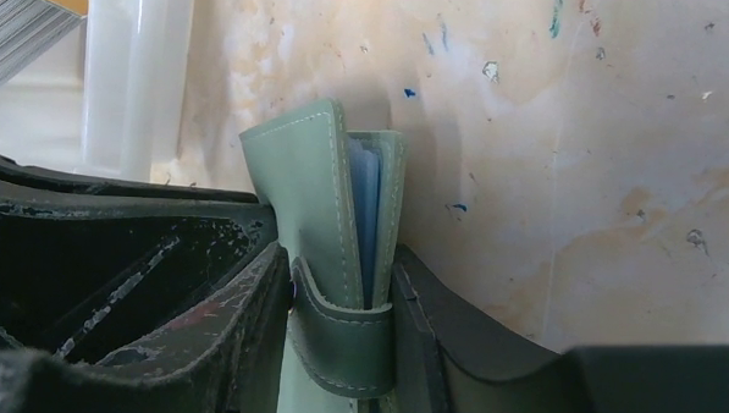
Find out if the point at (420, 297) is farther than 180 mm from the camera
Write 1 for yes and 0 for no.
0
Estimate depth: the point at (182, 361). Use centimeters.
7.2 cm
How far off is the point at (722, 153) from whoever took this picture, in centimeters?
9.5 cm
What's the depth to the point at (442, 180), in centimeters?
14.0 cm
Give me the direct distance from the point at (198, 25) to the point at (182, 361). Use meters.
0.185 m
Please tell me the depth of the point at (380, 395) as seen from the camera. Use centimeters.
13.3 cm
